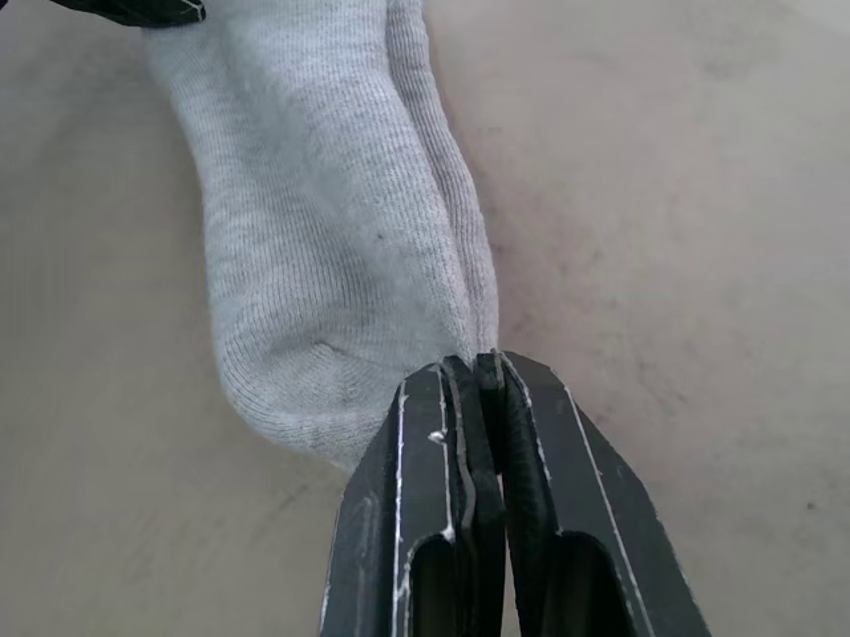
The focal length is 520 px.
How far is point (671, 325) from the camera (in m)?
0.116
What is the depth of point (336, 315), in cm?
12.5
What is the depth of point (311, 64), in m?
0.139
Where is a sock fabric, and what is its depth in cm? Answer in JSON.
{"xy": [349, 262], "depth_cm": 12.7}
